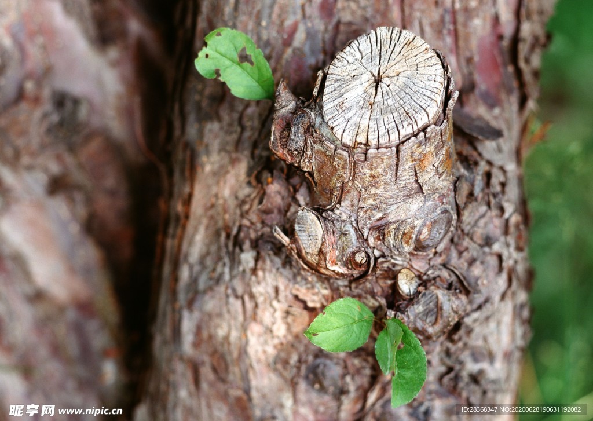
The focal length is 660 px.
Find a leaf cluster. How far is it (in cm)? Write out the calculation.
Position in the image: (388, 344)
Endpoints: (321, 312), (425, 379)
Apparent size = sqrt((425 - 321)**2 + (379 - 312)**2) = 124 px
True size ~ 4.2 cm
Depth = focal length * true size / apparent size = 660 * 4.2 / 124 = 22.4 cm
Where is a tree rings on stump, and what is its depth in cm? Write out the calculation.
Position in the image: (383, 90)
Endpoints: (330, 128), (434, 51)
Apparent size = sqrt((434 - 330)**2 + (128 - 51)**2) = 129 px
True size ~ 4.1 cm
Depth = focal length * true size / apparent size = 660 * 4.1 / 129 = 21.0 cm
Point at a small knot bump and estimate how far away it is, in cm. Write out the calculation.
Position in the image: (433, 231)
Endpoints: (416, 249), (450, 212)
Apparent size = sqrt((450 - 416)**2 + (249 - 212)**2) = 50 px
True size ~ 1.7 cm
Depth = focal length * true size / apparent size = 660 * 1.7 / 50 = 22.4 cm
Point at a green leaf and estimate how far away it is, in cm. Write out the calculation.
Position in the image: (408, 368)
Endpoints: (404, 403), (412, 331)
Apparent size = sqrt((412 - 404)**2 + (403 - 331)**2) = 72 px
True size ~ 2.4 cm
Depth = focal length * true size / apparent size = 660 * 2.4 / 72 = 22.0 cm
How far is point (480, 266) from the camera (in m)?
0.248
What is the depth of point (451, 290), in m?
0.238
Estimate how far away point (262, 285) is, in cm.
24.9
